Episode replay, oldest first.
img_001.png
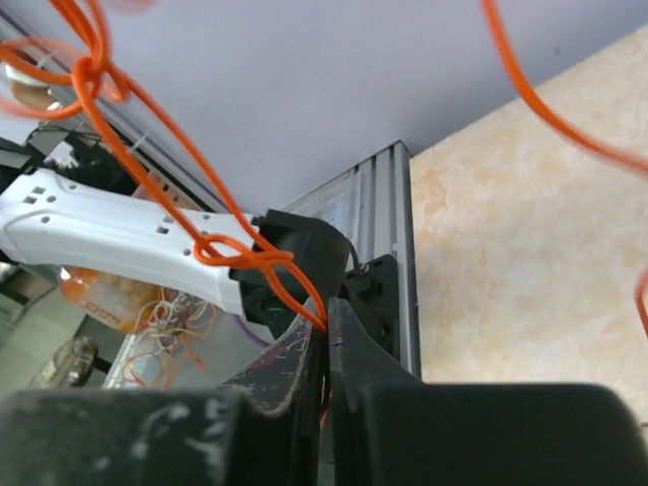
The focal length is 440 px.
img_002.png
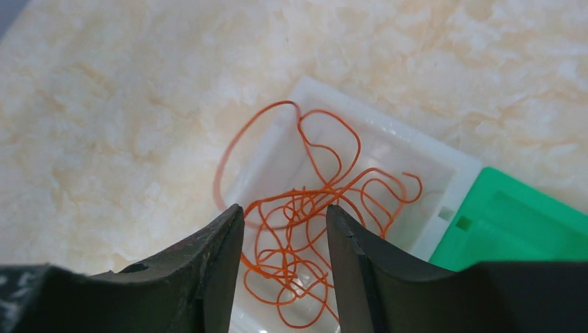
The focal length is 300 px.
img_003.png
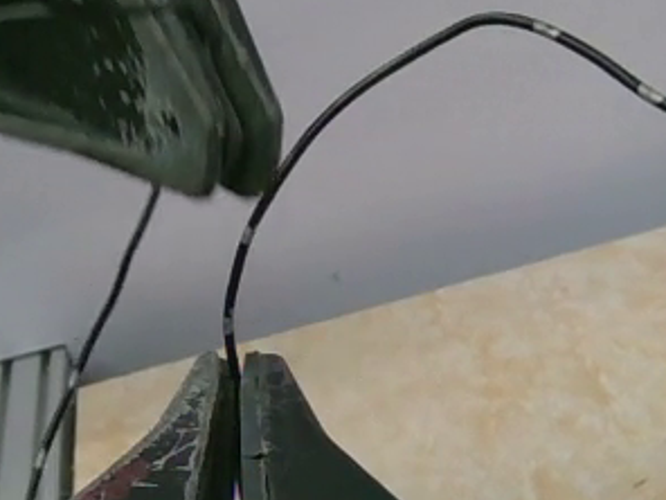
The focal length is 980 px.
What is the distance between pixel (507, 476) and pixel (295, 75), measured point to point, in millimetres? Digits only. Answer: 289
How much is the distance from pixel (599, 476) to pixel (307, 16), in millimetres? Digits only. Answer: 330
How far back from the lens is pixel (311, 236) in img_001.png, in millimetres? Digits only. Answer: 323
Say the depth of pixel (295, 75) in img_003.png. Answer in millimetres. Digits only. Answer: 650
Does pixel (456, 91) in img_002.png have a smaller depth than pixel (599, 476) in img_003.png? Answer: Yes
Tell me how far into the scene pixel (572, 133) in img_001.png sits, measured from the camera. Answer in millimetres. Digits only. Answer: 374
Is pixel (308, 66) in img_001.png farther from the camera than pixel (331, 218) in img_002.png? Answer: Yes
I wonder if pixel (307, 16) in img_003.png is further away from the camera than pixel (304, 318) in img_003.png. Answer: No
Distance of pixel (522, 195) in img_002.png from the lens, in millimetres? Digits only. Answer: 157
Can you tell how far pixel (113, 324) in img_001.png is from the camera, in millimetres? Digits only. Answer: 725
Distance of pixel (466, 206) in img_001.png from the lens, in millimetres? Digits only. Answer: 433
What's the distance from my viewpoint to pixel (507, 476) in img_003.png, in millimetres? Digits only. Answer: 552
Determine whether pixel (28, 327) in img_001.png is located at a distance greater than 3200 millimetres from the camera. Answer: Yes
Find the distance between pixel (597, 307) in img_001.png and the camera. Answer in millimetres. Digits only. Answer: 285
